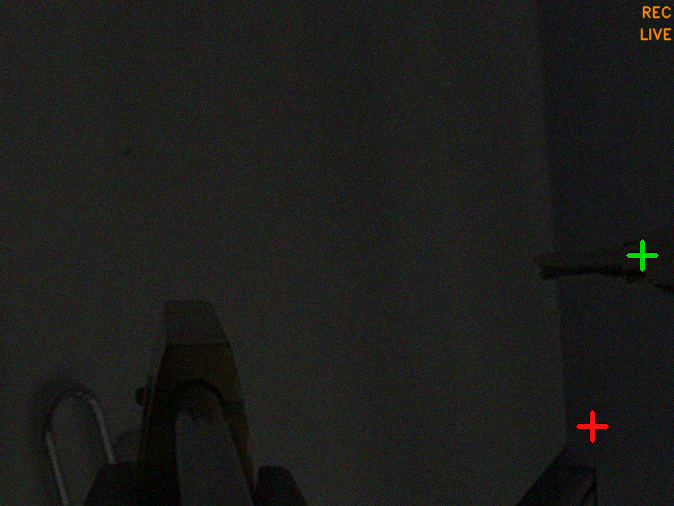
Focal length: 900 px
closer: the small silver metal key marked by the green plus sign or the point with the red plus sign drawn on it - The small silver metal key marked by the green plus sign.
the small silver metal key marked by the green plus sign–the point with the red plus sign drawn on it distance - 57.3 cm.
